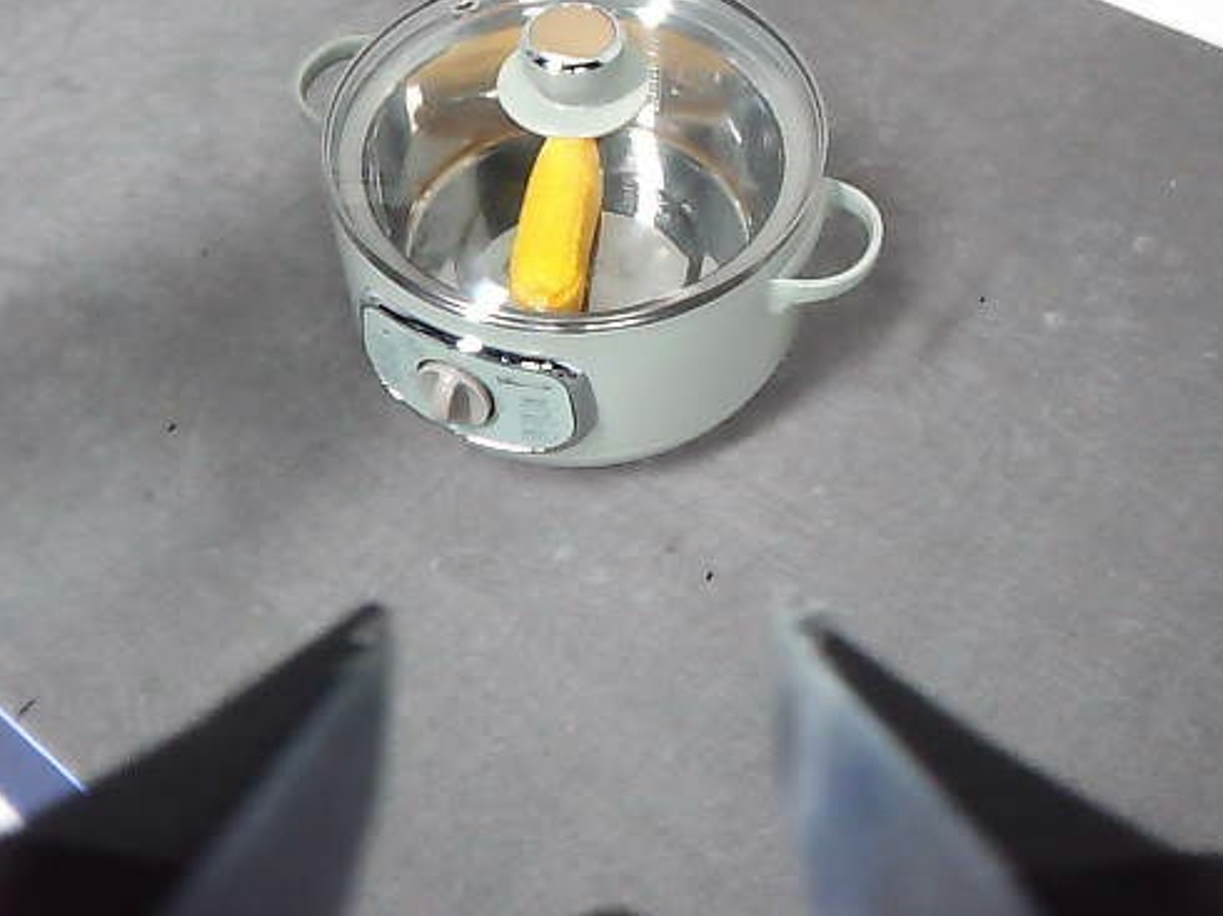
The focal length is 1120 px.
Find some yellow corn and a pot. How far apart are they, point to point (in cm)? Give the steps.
Yellow corn: at (557, 225), depth ≈ 56.3 cm
Pot: at (580, 290), depth ≈ 56.3 cm
Offset in the image plane ≈ 3.4 cm
Depth offset = 56.3 − 56.3 = 0.0 cm
Distance = √(offset in the image plane² + depth offset²) = √(3.4² + 0.0²) = 3.4 cm
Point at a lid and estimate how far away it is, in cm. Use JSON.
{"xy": [572, 71], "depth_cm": 47.1}
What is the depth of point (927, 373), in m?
0.62
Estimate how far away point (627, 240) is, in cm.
64.4
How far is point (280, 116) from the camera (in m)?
0.73
